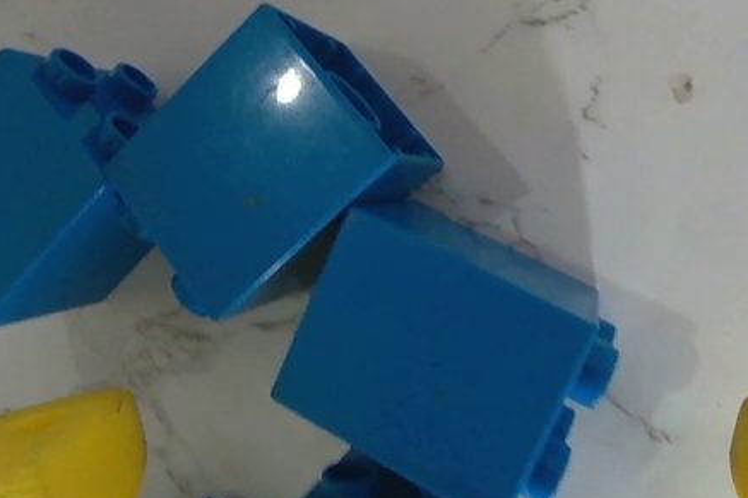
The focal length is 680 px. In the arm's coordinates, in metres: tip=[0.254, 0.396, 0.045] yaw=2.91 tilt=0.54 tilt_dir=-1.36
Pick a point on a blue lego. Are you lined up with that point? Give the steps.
Blue lego: at (440, 351)
Where the gripper would land: (438, 429)
Offset right in the picture: about 0.000 m
Offset up in the picture: about 0.011 m
Picture right, in the arm's axes = (cos(yaw), sin(yaw)) = (cos(2.91), sin(2.91)) = (-0.973, 0.230)
Picture up, in the arm's axes = (-sin(yaw), cos(yaw)) = (-0.230, -0.973)
Move = offset right * picture right + offset up * picture up = 0.000 * (-0.973, 0.230) + 0.011 * (-0.230, -0.973) = (-0.003, -0.011) m
Goal = tip + move = (0.254, 0.396) + (-0.003, -0.011) = (0.251, 0.385) m
Length of the move = sqrt((-0.003)^2 + (-0.011)^2) = 0.011 m
Lined up (within 0.02 m)? 0.011 < 0.02, so yes
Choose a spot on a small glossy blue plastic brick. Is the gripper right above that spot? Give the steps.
Small glossy blue plastic brick: at (7, 207)
Where the gripper would land: (438, 429)
Offset right in the picture: about -0.073 m
Offset up in the picture: about 0.031 m
Picture right, in the arm's axes = (cos(yaw), sin(yaw)) = (cos(2.91), sin(2.91)) = (-0.973, 0.230)
Picture up, in the arm's axes = (-sin(yaw), cos(yaw)) = (-0.230, -0.973)
Move = offset right * picture right + offset up * picture up = -0.073 * (-0.973, 0.230) + 0.031 * (-0.230, -0.973) = (0.064, -0.047) m
Goal = tip + move = (0.254, 0.396) + (0.064, -0.047) = (0.318, 0.349) m
Length of the move = sqrt(0.064^2 + (-0.047)^2) = 0.079 m
Lined up (within 0.02 m)? 0.079 >= 0.02, so no
